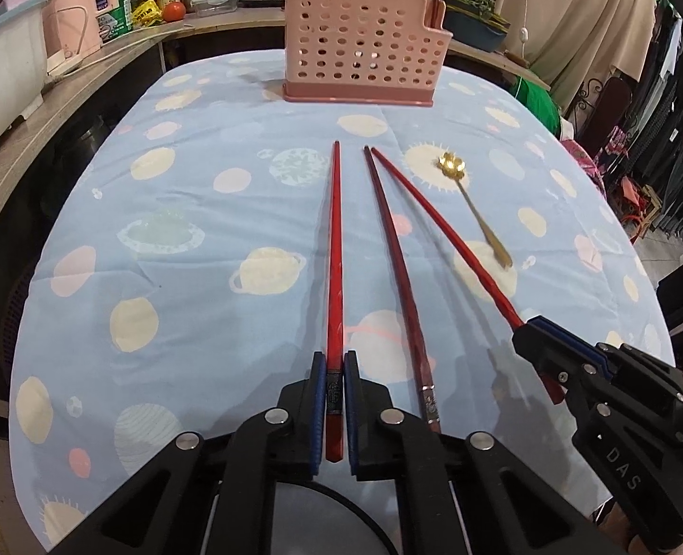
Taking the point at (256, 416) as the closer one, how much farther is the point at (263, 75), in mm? 246 millimetres.
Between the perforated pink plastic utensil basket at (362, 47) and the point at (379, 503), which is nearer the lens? The point at (379, 503).
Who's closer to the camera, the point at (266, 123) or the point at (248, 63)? The point at (266, 123).
